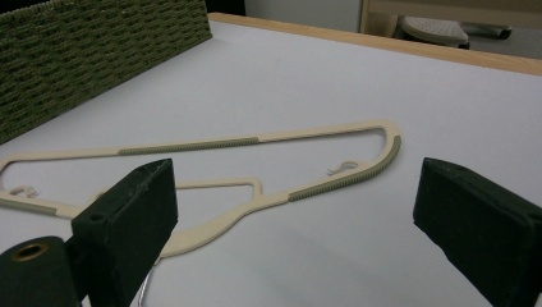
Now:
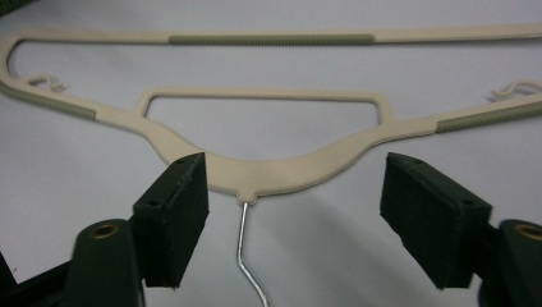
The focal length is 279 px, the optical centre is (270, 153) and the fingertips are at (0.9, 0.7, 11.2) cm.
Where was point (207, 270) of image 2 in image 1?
out of view
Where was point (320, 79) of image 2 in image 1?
[218, 172]
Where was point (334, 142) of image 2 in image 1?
[219, 215]
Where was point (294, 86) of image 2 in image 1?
[200, 178]
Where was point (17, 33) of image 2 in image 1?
[8, 157]
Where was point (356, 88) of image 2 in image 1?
[241, 176]
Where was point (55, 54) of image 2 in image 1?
[35, 169]
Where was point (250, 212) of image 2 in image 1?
[154, 270]
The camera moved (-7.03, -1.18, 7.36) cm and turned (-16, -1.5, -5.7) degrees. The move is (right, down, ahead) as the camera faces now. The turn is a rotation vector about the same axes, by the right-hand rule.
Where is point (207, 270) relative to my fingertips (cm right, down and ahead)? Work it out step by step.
In image 1: out of view, so can't triangulate
Estimated depth ≈ 12.2 cm
Right of the camera = (x - centre x) * depth / focal length = (207 - 270) * 12.2 / 279 = -2.8 cm
Down from the camera = (y - centre y) * depth / focal length = (270 - 153) * 12.2 / 279 = 5.1 cm
Offset = (right, down, depth) - fingertips = (-2.8, 5.1, 12.2) - (0.9, 0.7, 11.2) = (-3.7, 4.4, 1.0) cm
Between the fingers? no
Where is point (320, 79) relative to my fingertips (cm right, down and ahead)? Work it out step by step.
In image 1: (218, 172)
Lens distortion: small
Corrected for the turn = (218, 172) rotated by (16, 1.5, 5.7) degrees = (227, 88)
Shift in x = 227 - 320 = -93 px
Pixels from centre = 227 - 270 = -43 px
Depth = (focal length * move right - pixels from centre * move ahead) / shift = (279 * (-7.03) - (-43) * 7.36) / (-93) = (-1961.37 - (-316.48)) / (-93) = -1644.89 / (-93) = 17.7 cm
Right of the camera = (x - centre x) * depth / focal length = (320 - 270) * 17.7 / 279 = 3.2 cm
Down from the camera = (y - centre y) * depth / focal length = (79 - 153) * 17.7 / 279 = -4.7 cm
Offset = (right, down, depth) - fingertips = (3.2, -4.7, 17.7) - (0.9, 0.7, 11.2) = (2.3, -5.4, 6.5) cm
Between the fingers? no
